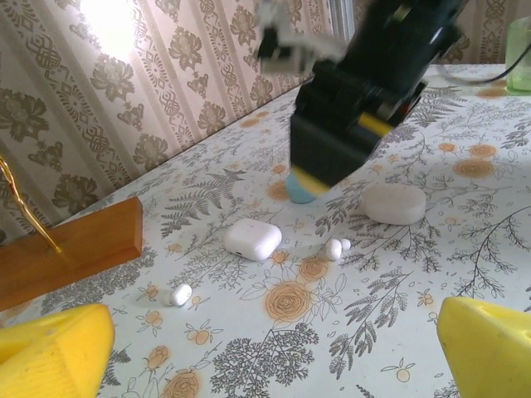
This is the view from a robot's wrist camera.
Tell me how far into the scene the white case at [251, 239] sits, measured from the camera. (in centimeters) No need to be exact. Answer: 33
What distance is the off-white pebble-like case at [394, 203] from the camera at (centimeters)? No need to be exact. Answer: 31
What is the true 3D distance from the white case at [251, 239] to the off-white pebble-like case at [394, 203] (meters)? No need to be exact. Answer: 0.14
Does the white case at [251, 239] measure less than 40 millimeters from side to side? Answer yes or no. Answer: No
